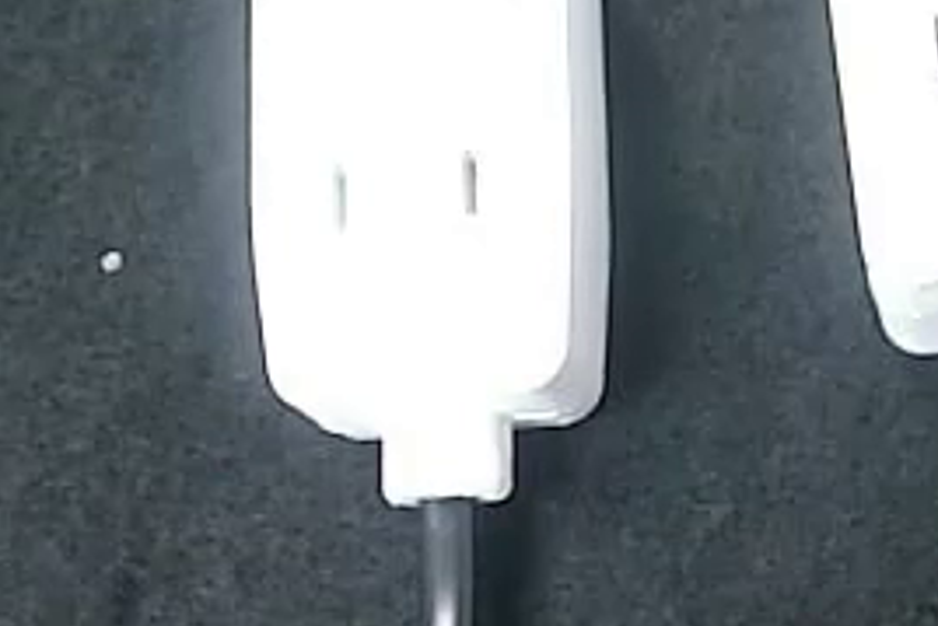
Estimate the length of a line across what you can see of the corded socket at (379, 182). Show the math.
Actual size ≈ 3.1 cm
Opposite edges: (255, 186), (605, 175)
Size in pixels = √((605 - 255)² + (186 - 175)²) = 350 px
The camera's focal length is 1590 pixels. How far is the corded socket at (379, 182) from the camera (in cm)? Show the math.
Distance from the camera = focal length × actual size / size in pixels = 1590 × 3.1 / 350 = 14.1 cm
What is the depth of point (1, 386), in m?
0.164
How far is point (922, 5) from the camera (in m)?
0.130
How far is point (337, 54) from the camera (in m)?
0.138
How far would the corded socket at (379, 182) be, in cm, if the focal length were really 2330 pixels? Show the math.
Distance from the camera = focal length × actual size / size in pixels = 2330 × 3.1 / 350 = 20.6 cm
